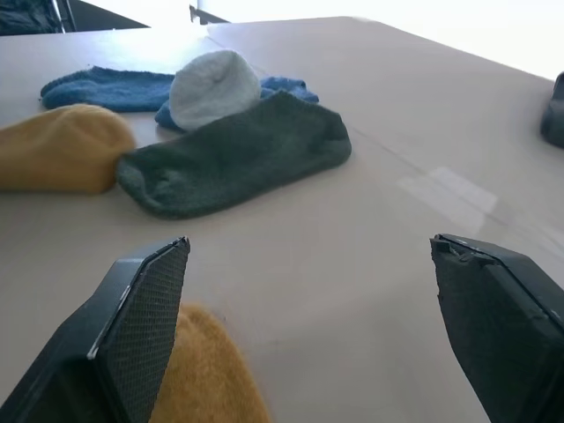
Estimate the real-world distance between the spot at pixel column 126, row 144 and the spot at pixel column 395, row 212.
Somewhere around 19.7 cm.
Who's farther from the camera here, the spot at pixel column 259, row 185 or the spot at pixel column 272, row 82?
The more distant is the spot at pixel column 272, row 82.
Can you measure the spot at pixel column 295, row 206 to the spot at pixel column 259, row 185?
Around 2.9 cm, point to point.
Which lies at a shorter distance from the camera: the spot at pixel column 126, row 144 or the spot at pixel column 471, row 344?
The spot at pixel column 471, row 344 is closest.
